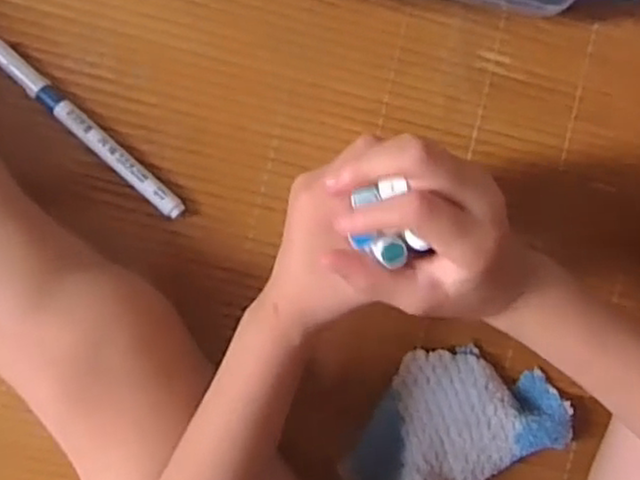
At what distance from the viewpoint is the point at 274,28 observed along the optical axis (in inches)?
16.74

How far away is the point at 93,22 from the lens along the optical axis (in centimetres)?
42.3

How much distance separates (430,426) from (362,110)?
0.655 ft

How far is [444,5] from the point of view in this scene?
0.421 metres

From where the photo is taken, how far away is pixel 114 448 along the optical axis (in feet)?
1.127

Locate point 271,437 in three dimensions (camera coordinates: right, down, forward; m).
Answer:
(-0.023, 0.097, 0.332)

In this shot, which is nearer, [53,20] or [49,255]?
[49,255]

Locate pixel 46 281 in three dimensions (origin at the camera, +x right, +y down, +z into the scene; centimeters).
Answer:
(-13.1, 2.1, 34.6)

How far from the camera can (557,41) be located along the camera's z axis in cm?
41.8

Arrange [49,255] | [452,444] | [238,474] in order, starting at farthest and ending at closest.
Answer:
[452,444] > [49,255] > [238,474]

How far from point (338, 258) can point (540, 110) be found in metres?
0.215

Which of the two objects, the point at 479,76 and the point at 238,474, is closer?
the point at 238,474

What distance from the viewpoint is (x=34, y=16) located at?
16.56 inches

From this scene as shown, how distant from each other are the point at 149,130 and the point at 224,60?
0.061 metres

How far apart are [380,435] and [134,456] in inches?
5.82

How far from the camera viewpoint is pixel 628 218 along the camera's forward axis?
1.386ft

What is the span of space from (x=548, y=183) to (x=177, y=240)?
23.5 centimetres

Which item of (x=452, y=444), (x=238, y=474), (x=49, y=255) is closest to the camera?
(x=238, y=474)

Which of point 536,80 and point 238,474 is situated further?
point 536,80

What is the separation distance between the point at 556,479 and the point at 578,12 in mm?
303

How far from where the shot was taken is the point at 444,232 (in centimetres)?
25.3

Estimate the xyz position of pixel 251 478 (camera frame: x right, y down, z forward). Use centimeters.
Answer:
(-3.3, 11.6, 32.7)

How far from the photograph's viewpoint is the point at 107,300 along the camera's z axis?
35.2cm
